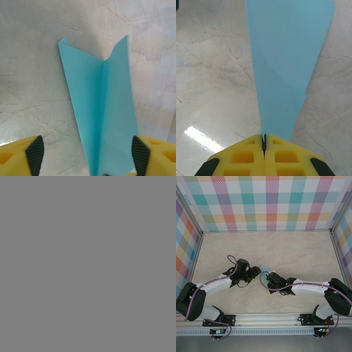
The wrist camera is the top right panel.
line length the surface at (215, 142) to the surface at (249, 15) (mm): 141
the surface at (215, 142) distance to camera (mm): 144
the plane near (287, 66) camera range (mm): 148
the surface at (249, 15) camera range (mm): 160
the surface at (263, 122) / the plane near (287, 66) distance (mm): 62
